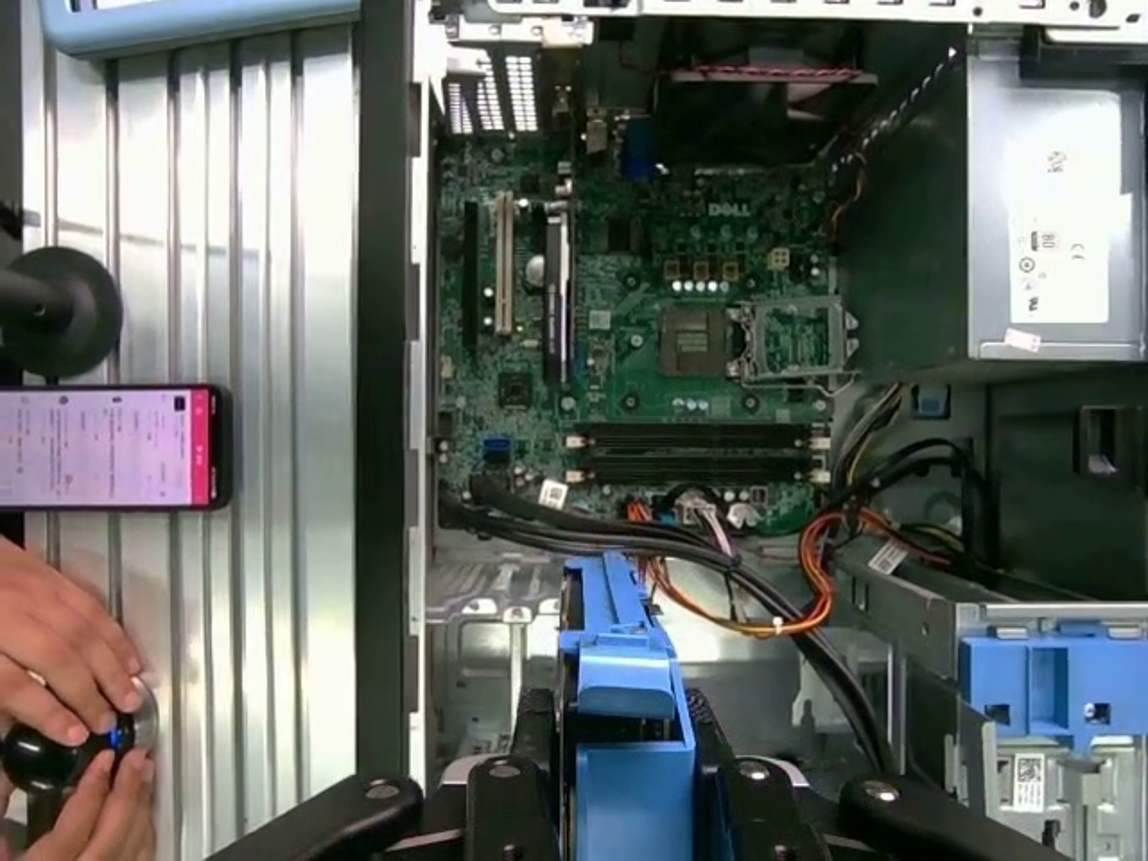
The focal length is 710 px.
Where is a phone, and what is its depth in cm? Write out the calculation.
Position in the image: (81, 447)
Edges: (116, 386), (116, 510)
Span in the image = 510 - 386 = 124 px
Actual span: about 7.8 cm
Depth = focal length * actual span / span in the image = 710 * 7.8 / 124 = 44.7 cm
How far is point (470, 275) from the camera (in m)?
0.435
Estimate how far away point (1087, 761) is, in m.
0.295
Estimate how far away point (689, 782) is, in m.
0.123
